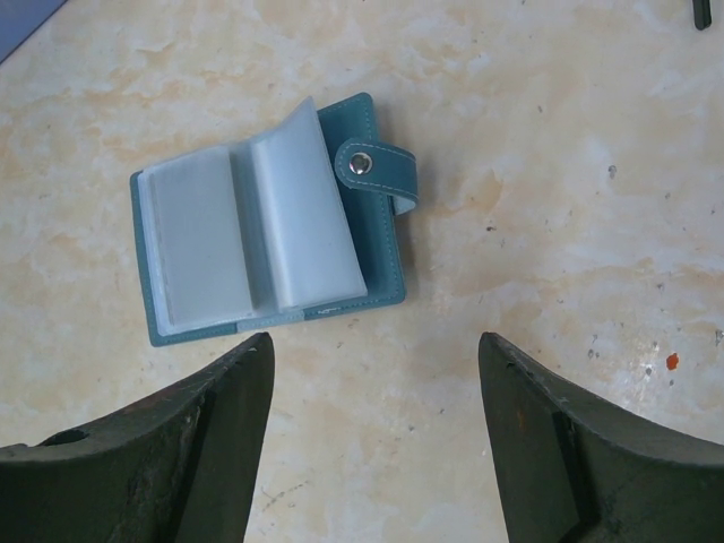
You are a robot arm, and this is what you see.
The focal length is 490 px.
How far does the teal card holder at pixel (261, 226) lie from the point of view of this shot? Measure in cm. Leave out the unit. 26.0
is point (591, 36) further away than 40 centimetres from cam no
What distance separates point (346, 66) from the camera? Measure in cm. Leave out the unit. 26.0
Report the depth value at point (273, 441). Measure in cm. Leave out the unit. 26.4
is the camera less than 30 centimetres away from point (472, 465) yes
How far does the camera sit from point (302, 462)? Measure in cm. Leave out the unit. 25.9
